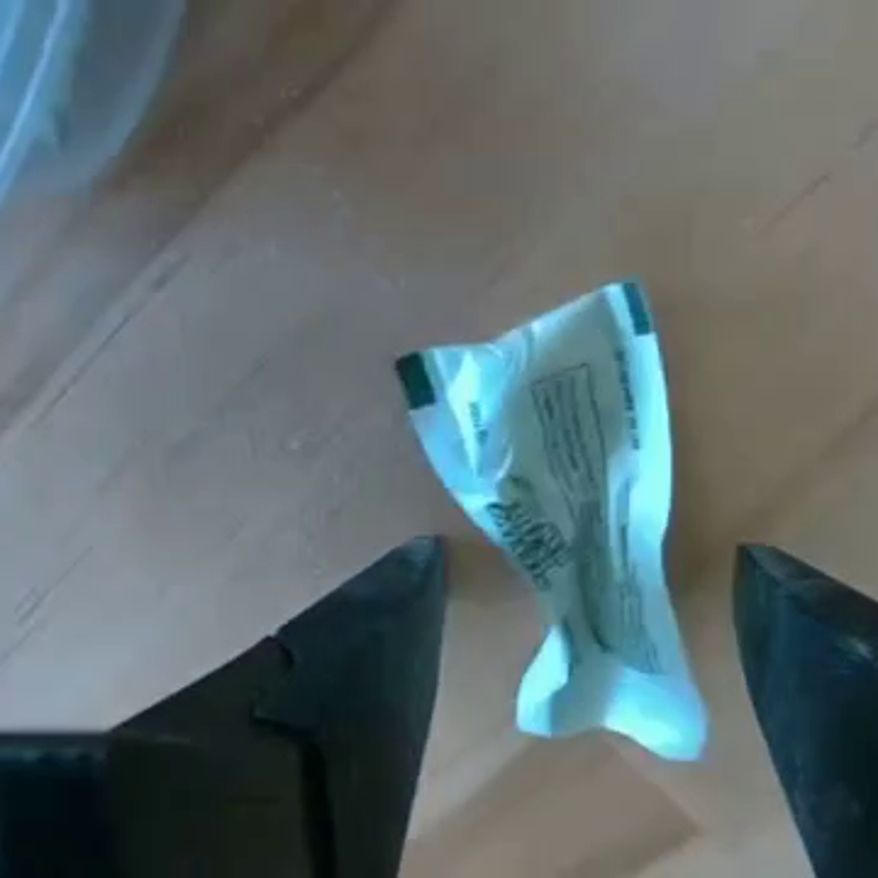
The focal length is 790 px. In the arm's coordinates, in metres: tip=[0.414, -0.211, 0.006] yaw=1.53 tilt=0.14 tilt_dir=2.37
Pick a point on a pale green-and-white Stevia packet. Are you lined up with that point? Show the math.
Pale green-and-white Stevia packet: at (571, 464)
Spot straight below the gripper: (600, 584)
Offset right in the image: about -0.005 m
Offset up in the image: about 0.020 m
Image right, in the arm's axes = (cos(yaw), sin(yaw)) = (cos(1.53), sin(1.53)) = (0.041, 0.999)
Image up, in the arm's axes = (-sin(yaw), cos(yaw)) = (-0.999, 0.041)
Move = offset right * image right + offset up * image up = -0.005 * (0.041, 0.999) + 0.020 * (-0.999, 0.041) = (-0.020, -0.004) m
New position = tip + move = (0.414, -0.211) + (-0.020, -0.004) = (0.394, -0.215) m
Distance to move = sqrt((-0.020)^2 + (-0.004)^2) = 0.02040 m
Lined up (within 0.02 m)? 0.02040 >= 0.02, so no
